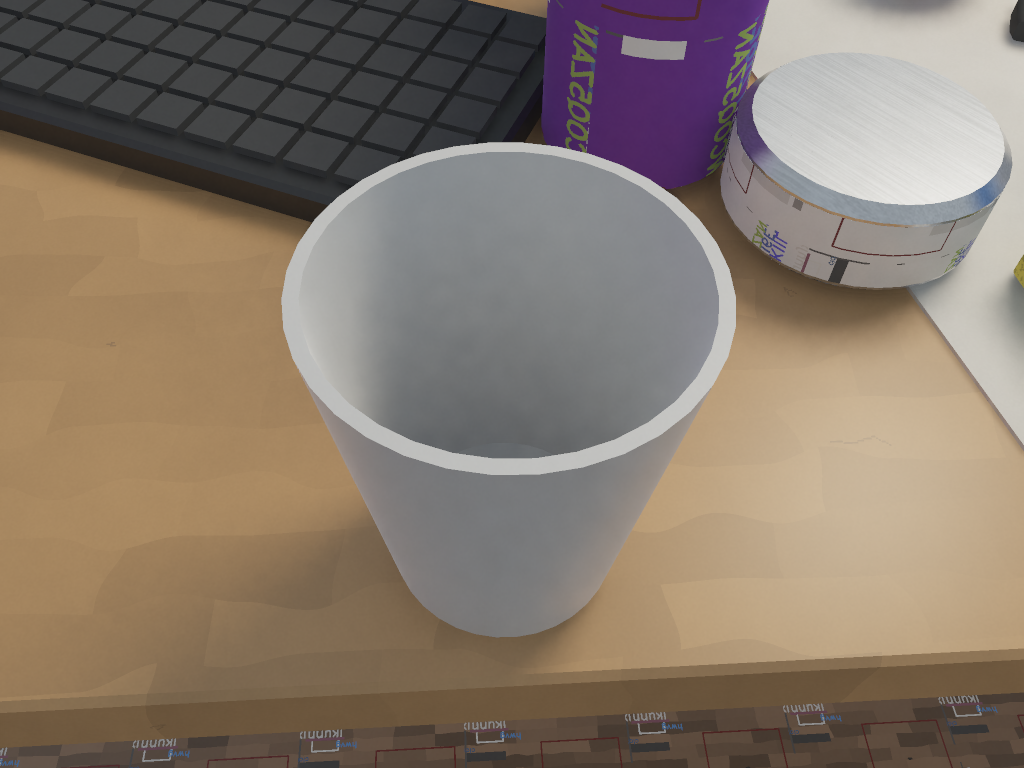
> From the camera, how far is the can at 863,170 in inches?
roughly 10.8 inches
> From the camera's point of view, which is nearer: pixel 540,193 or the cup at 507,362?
pixel 540,193
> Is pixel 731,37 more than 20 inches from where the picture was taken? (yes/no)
no
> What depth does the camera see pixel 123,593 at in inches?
roughly 8.9 inches
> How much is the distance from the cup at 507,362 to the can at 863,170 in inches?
roughly 5.0 inches
